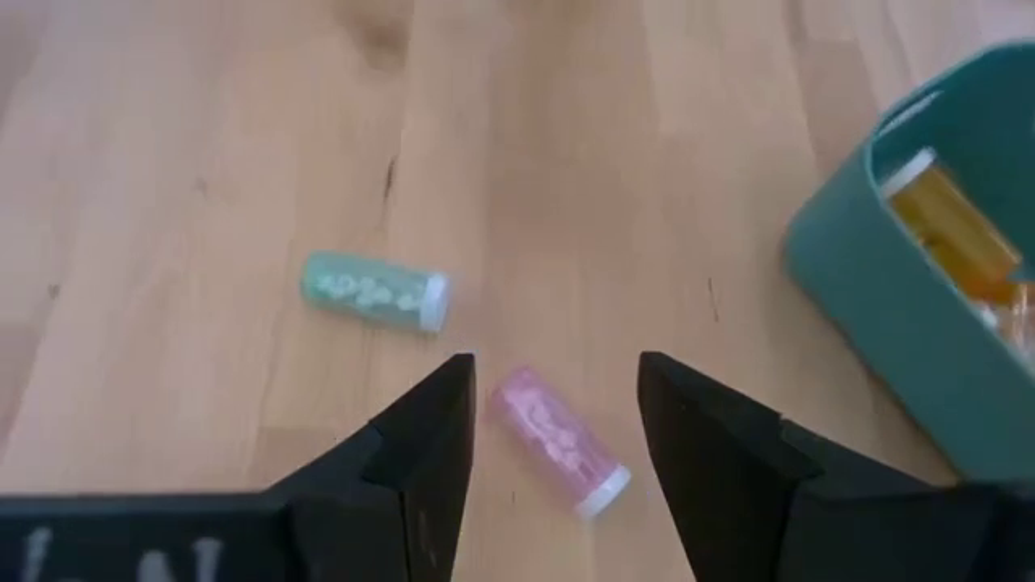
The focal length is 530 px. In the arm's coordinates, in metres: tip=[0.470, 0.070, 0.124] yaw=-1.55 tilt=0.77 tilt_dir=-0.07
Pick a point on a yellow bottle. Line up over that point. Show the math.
Yellow bottle: pixel (964, 243)
Spot straight below the gripper: (516, 447)
Gap right in the picture ≈ 0.207 m
Gap up in the picture ≈ 0.090 m
Picture right, in the arm's axes = (cos(yaw), sin(yaw)) = (cos(-1.55), sin(-1.55)) = (0.021, -1.000)
Picture up, in the arm's axes = (-sin(yaw), cos(yaw)) = (1.000, 0.021)
Move = gap right × picture right + gap up × picture up = 0.207 × (0.021, -1.000) + 0.090 × (1.000, 0.021) = (0.094, -0.205) m
Target = tip + move = (0.470, 0.070) + (0.094, -0.205) = (0.564, -0.135) m
Distance to move = √(0.094² + (-0.205)²) = 0.226 m
Lined up already (within 0.02 m)? 0.226 ≥ 0.02, so no
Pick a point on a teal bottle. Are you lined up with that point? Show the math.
Teal bottle: pixel (367, 288)
Spot straight below the gripper: (516, 447)
Gap right in the picture ≈ -0.065 m
Gap up in the picture ≈ 0.062 m
Picture right, in the arm's axes = (cos(yaw), sin(yaw)) = (cos(-1.55), sin(-1.55)) = (0.021, -1.000)
Picture up, in the arm's axes = (-sin(yaw), cos(yaw)) = (1.000, 0.021)
Move = gap right × picture right + gap up × picture up = -0.065 × (0.021, -1.000) + 0.062 × (1.000, 0.021) = (0.061, 0.066) m
Target = tip + move = (0.470, 0.070) + (0.061, 0.066) = (0.531, 0.136) m
Distance to move = √(0.061² + 0.066²) = 0.090 m
Lined up (within 0.02 m)? 0.090 ≥ 0.02, so no
